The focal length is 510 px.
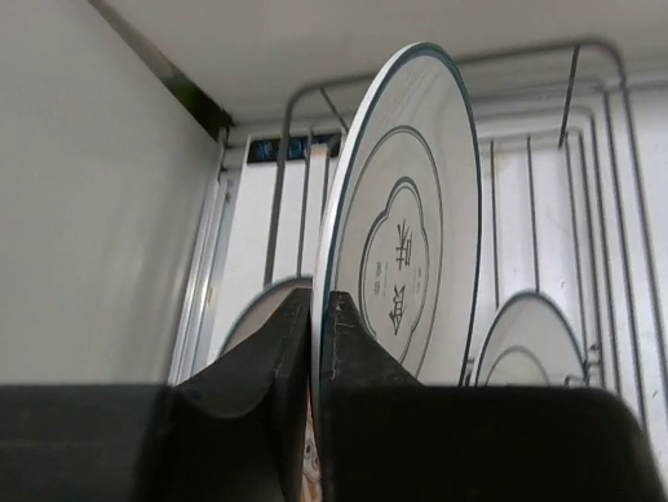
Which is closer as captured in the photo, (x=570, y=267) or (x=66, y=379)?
(x=570, y=267)

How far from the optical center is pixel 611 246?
0.401 m

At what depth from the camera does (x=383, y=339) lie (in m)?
0.186

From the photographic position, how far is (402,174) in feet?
0.594

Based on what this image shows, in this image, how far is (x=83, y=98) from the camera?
0.439 metres

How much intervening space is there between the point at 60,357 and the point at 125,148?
201 millimetres

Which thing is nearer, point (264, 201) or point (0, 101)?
point (0, 101)

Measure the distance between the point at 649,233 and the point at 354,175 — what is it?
0.338 metres

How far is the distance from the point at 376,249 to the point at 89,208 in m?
0.364

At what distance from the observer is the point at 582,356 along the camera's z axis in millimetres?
382

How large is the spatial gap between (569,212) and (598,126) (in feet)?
0.274

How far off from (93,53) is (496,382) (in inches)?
16.68

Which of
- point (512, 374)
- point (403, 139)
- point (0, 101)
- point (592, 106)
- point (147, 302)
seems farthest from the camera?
point (147, 302)

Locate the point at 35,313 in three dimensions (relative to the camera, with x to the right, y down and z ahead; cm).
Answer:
(-24.1, 5.1, 40.9)

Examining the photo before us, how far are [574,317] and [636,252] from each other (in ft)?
0.231

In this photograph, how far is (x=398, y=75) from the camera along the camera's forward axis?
16.3 centimetres

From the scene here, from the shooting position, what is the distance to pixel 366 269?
0.566 feet

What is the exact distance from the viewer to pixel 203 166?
60.4cm

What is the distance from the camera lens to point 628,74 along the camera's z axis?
43.7cm

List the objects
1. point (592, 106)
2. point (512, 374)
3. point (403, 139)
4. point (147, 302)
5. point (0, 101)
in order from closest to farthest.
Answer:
point (403, 139)
point (512, 374)
point (0, 101)
point (592, 106)
point (147, 302)

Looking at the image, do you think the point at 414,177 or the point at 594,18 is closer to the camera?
the point at 414,177

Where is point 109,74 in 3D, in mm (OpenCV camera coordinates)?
(-207, -162, 464)

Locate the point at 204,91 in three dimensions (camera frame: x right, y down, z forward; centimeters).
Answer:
(-14.3, -17.7, 56.2)
